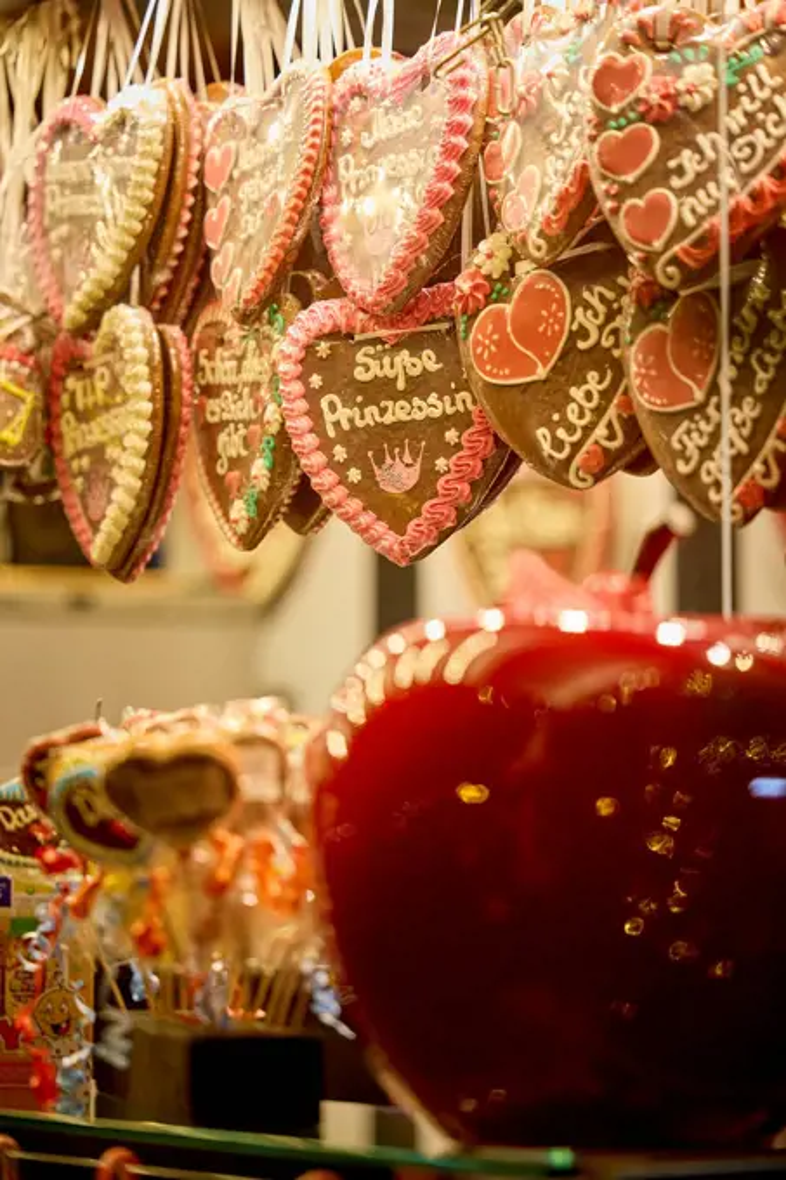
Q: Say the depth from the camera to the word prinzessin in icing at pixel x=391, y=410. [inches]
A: 76.5 inches.
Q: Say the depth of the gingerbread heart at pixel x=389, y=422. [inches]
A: 76.6 inches.
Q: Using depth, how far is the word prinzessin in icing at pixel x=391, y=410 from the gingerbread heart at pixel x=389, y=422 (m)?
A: 0.008 meters.
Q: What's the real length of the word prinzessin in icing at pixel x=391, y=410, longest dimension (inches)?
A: 3.7 inches.
